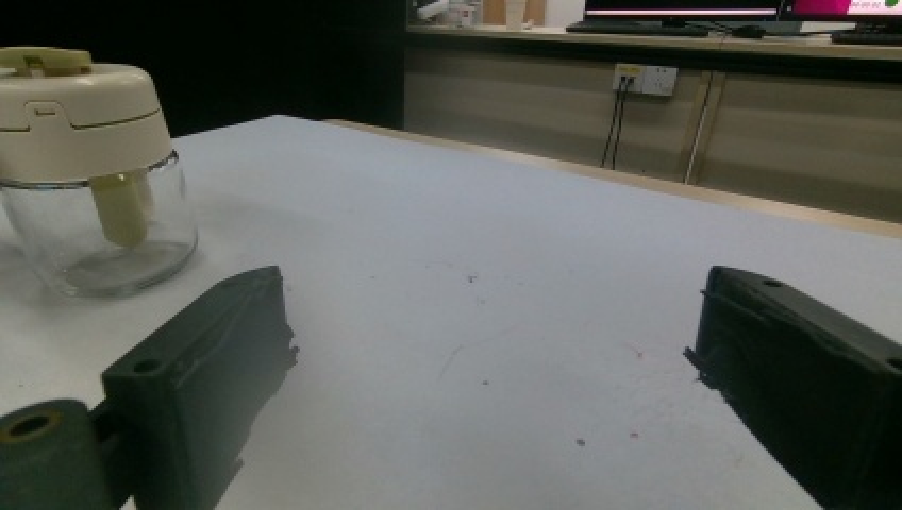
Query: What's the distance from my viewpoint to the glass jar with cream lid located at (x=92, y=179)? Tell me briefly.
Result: Roughly 9.2 in from the viewpoint.
